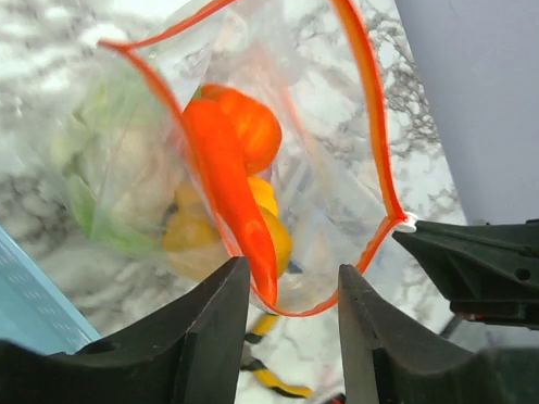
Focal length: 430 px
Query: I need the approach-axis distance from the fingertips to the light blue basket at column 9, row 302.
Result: The gripper's remaining advance to be level with the light blue basket at column 9, row 302 is 7.1 centimetres.
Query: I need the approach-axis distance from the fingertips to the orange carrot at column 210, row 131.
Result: The gripper's remaining advance to be level with the orange carrot at column 210, row 131 is 12.7 centimetres.
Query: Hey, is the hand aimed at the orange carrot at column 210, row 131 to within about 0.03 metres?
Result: No
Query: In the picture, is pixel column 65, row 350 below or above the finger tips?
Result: Pixel column 65, row 350 appears below the finger tips in the picture.
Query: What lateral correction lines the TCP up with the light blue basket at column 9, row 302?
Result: The left/right gap between the gripper fingers and the light blue basket at column 9, row 302 measures 21.2 centimetres to the left.
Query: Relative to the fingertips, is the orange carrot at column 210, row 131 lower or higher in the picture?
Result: The orange carrot at column 210, row 131 is higher in the picture.
